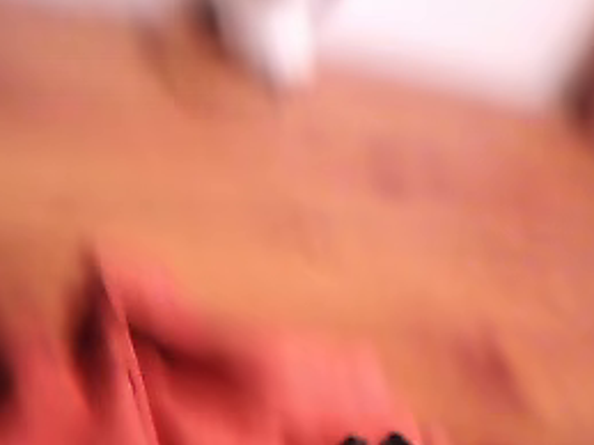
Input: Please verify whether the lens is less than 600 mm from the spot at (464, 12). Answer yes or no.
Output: no
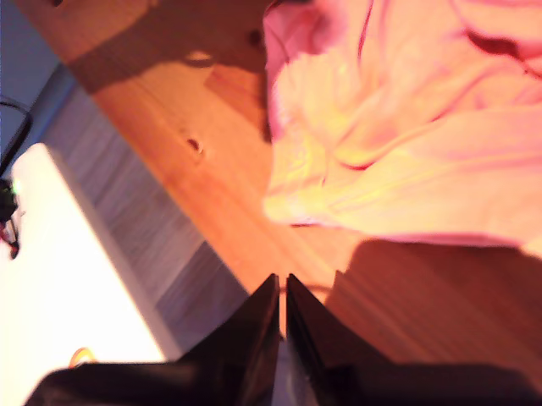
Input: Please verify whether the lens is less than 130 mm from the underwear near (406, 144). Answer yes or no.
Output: no
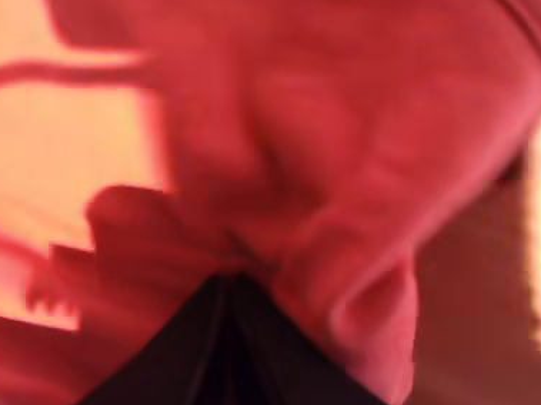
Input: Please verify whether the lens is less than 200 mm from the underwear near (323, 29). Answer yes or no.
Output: yes
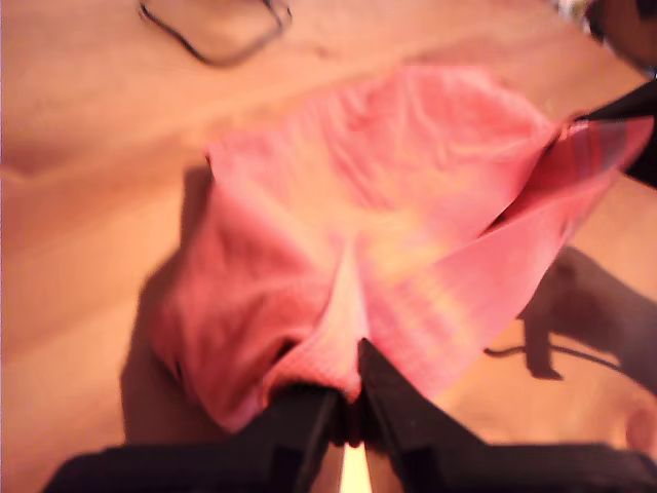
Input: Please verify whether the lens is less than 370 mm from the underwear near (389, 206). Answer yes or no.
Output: yes
